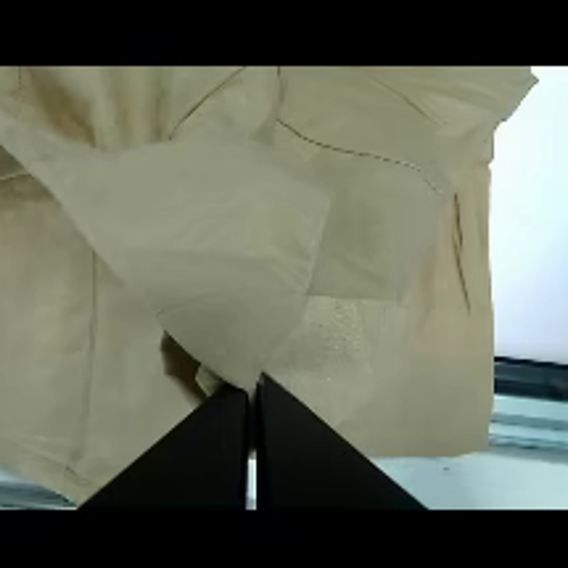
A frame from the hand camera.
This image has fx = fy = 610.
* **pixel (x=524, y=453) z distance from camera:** 43.5 centimeters
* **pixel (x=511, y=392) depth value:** 42.2 centimeters
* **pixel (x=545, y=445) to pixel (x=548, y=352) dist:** 7.1 centimeters
